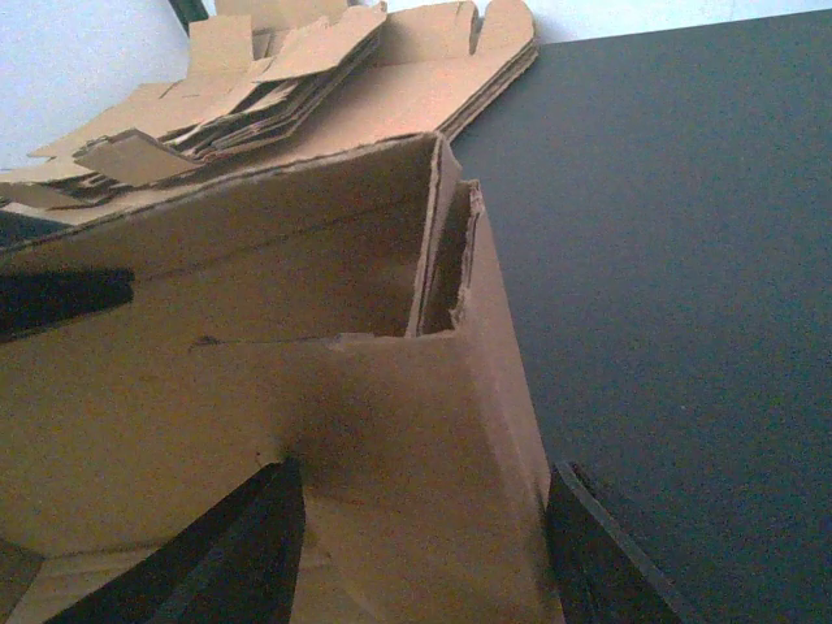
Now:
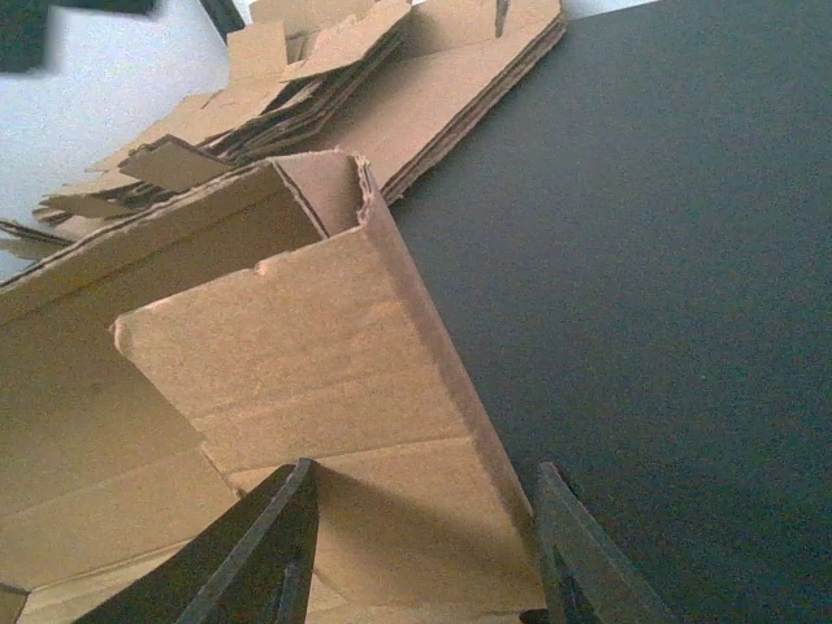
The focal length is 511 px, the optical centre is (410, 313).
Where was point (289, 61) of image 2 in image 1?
[255, 57]
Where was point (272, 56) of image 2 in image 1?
[237, 51]
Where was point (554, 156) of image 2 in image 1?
[531, 180]
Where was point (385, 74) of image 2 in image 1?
[357, 81]
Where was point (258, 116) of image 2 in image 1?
[227, 115]
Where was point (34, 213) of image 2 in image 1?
out of view
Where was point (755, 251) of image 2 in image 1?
[724, 287]
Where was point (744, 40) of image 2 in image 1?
[705, 84]
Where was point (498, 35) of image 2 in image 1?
[471, 53]
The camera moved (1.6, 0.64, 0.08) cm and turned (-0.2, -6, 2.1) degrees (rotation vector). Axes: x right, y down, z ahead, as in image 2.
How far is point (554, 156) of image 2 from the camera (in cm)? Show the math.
Match in image 1: (531, 180)
Lens distortion: small
Corrected for the turn = (531, 180) rotated by (0.2, 6, -2.1) degrees = (584, 168)
Disparity in x = 584 - 554 = 30 px
Pixels from centre = 584 - 410 = 174 px
Depth = (focal length * move right - pixels from centre * move ahead) / disparity = (511 * 1.6 - 174 * 0.08) / 30 = (817.6 - 13.92) / 30 = 803.68 / 30 = 26.8 cm
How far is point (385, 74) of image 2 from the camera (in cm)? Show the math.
Match in image 1: (357, 81)
Lens distortion: small
Corrected for the turn = (357, 81) rotated by (0.2, 6, -2.1) degrees = (402, 81)
Disparity in x = 402 - 385 = 17 px
Pixels from centre = 402 - 410 = -8 px
Depth = (focal length * move right - pixels from centre * move ahead) / disparity = (511 * 1.6 - (-8) * 0.08) / 17 = (817.6 - (-0.64)) / 17 = 818.24 / 17 = 48.1 cm
